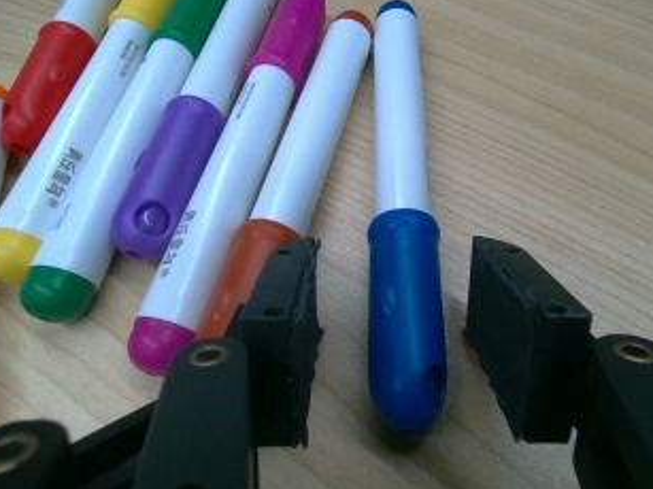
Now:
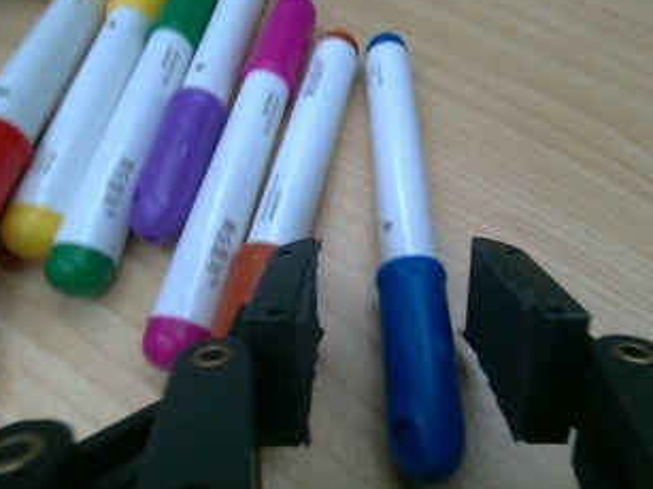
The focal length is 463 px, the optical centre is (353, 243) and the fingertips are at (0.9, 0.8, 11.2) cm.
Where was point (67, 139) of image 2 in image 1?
[52, 160]
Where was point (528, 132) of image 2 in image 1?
[561, 134]
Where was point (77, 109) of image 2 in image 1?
[64, 130]
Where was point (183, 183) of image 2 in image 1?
[172, 197]
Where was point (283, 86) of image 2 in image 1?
[288, 82]
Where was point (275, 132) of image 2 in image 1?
[275, 136]
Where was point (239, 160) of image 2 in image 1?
[234, 163]
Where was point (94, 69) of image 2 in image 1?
[87, 86]
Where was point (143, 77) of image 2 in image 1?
[137, 92]
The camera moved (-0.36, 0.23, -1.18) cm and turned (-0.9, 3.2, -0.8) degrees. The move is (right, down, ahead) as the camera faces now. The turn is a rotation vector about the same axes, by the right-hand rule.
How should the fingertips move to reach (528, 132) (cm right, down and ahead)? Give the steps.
Same point in image 1: (561, 134)
Lens distortion: small
With the camera's turn undone = (561, 134) rotated by (0.9, -3.2, 0.8) degrees = (533, 132)
Shift in x = 533 - 528 = 5 px, too small to triangulate
Depth: about 15.2 cm
Right of the camera = (x - centre x) * depth / focal length = (528 - 353) * 15.2 / 463 = 5.7 cm
Down from the camera = (y - centre y) * depth / focal length = (132 - 243) * 15.2 / 463 = -3.6 cm
From the fingertips = (right, down, depth) - fingertips = (5.7, -3.6, 15.2) - (0.9, 0.8, 11.2) = (4.8, -4.4, 4.0) cm
Would the fingertips close on that exact spot? no
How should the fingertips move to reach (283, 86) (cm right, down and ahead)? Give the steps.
Same point in image 1: (288, 82)
Lens distortion: small
With the camera's turn undone = (288, 82) rotated by (0.9, -3.2, 0.8) degrees = (263, 71)
Shift in x = 263 - 283 = -20 px
Pixels from centre = 263 - 353 = -90 px
Depth = (focal length * move right - pixels from centre * move ahead) / shift = (463 * (-0.36) - (-90) * (-1.18)) / (-20) = (-166.68 - 106.2) / (-20) = -272.88 / (-20) = 13.6 cm
Right of the camera = (x - centre x) * depth / focal length = (283 - 353) * 13.6 / 463 = -2.1 cm
Down from the camera = (y - centre y) * depth / focal length = (86 - 243) * 13.6 / 463 = -4.6 cm
From the fingertips = (right, down, depth) - fingertips = (-2.1, -4.6, 13.6) - (0.9, 0.8, 11.2) = (-3.0, -5.4, 2.4) cm
Would the fingertips close on that exact spot? no
